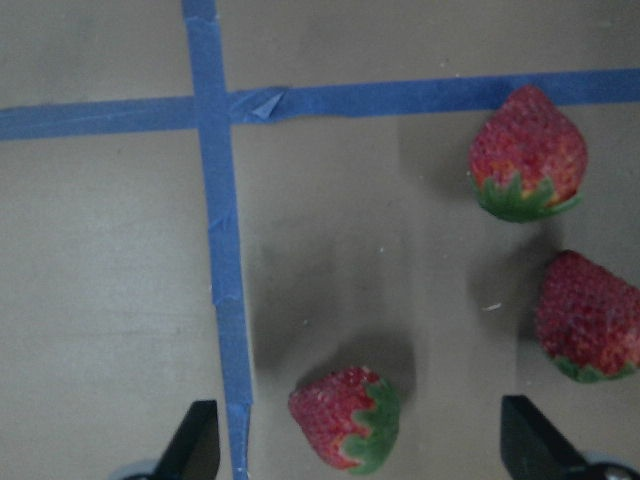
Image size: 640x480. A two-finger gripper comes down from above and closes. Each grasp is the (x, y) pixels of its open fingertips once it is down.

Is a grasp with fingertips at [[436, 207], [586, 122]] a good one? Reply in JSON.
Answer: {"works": true}

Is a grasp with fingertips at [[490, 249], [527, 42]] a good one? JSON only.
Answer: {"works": true}

